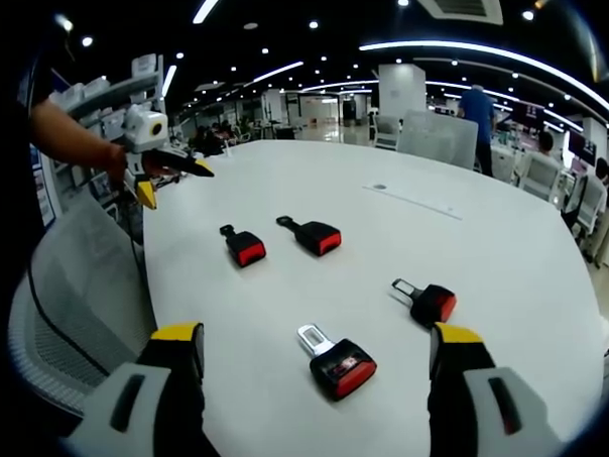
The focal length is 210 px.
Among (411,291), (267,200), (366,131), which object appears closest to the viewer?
(411,291)

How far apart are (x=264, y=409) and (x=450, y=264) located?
32.6cm

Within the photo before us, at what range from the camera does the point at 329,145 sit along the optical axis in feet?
4.049

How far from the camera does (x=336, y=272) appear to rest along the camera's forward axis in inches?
11.73

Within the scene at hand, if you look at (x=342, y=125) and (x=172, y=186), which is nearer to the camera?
(x=172, y=186)

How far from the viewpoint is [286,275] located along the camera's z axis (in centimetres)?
30.1

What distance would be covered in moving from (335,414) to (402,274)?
0.688 ft

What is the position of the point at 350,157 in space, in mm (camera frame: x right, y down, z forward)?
(206, -320, 913)

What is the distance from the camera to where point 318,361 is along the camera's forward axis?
15.8 centimetres

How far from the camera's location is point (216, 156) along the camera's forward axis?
51.56 inches

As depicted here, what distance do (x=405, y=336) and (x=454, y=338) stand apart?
0.141 meters

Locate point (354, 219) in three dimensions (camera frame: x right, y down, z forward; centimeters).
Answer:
(10.2, -1.9, 42.7)

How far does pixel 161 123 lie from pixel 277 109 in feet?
21.978

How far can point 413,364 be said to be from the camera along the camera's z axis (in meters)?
0.164

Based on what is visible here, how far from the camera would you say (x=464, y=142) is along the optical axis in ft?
2.611

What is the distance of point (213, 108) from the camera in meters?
5.462

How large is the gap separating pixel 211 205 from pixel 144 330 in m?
0.402

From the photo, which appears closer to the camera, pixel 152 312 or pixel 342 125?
pixel 152 312

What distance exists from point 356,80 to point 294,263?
680.5cm

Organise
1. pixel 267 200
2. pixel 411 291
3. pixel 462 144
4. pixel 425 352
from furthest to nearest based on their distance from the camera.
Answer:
pixel 462 144
pixel 267 200
pixel 411 291
pixel 425 352

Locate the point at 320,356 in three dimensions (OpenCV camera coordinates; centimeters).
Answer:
(1.3, 11.2, 16.3)

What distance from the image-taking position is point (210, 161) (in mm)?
1172

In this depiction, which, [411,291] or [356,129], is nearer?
[411,291]
